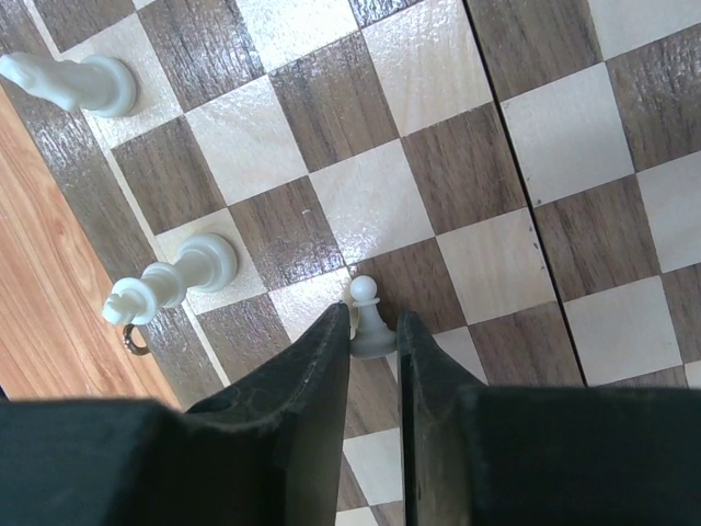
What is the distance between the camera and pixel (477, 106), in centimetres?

Around 12.6 centimetres.

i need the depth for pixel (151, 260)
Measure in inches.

Around 6.6 inches.

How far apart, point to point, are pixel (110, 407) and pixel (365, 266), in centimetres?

Around 11.6 centimetres.

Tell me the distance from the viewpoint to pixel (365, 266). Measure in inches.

Around 5.8 inches.

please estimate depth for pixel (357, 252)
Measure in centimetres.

Around 14.8 centimetres.

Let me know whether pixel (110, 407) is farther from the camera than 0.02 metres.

Yep.

